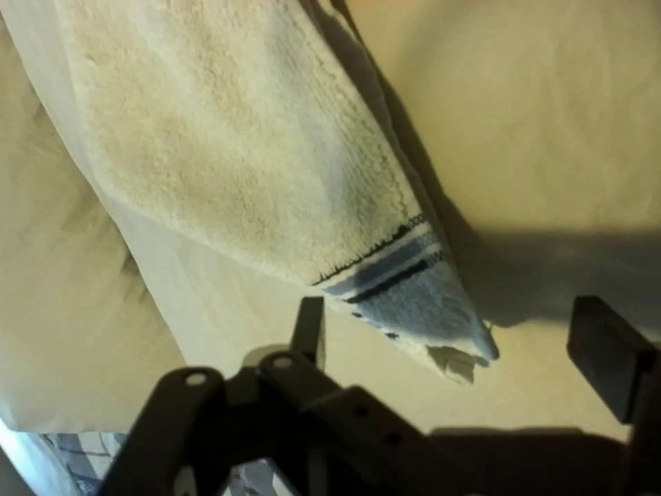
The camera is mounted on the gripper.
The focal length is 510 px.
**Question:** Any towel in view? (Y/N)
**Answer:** Y

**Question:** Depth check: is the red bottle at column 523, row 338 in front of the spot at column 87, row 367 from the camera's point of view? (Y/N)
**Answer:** Not in the image

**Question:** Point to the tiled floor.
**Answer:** Not visible

